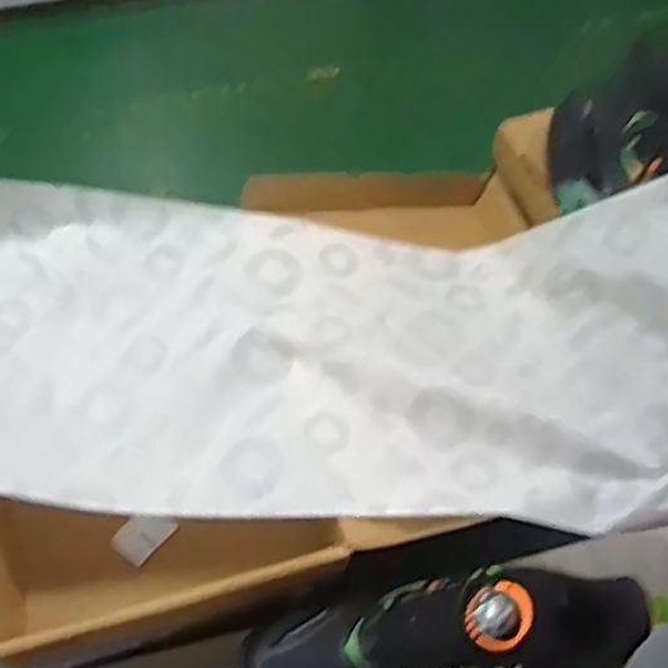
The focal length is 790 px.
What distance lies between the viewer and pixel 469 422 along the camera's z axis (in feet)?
1.99

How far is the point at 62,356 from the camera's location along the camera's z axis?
62.3 cm

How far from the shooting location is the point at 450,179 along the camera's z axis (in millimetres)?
793

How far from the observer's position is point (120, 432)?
0.60 metres

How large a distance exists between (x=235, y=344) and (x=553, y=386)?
0.26 m

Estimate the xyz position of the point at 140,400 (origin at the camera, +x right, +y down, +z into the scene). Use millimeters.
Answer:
(-152, 54, 612)

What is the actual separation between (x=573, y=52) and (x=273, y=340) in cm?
63.1

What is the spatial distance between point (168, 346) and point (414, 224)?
259 millimetres

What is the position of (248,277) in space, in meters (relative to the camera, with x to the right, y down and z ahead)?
(-0.073, -0.046, 0.671)

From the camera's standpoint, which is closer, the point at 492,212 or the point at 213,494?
the point at 213,494

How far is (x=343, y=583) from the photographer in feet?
1.83

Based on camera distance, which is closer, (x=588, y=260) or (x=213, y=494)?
(x=213, y=494)

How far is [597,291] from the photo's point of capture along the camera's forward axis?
2.111 ft

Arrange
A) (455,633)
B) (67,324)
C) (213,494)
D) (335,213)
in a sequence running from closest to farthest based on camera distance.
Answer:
(455,633) → (213,494) → (67,324) → (335,213)

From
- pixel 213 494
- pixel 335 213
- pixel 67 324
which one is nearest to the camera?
pixel 213 494

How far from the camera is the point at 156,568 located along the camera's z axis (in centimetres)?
65.3

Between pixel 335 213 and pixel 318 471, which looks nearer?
pixel 318 471

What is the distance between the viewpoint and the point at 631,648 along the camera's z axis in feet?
1.63

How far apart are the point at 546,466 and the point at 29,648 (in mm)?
389

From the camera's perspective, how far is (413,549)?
0.55 metres

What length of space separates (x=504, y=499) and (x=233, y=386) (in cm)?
22.4

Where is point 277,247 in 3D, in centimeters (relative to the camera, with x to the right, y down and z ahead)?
(-4.9, -7.4, 68.8)

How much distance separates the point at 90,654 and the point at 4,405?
19.9 centimetres
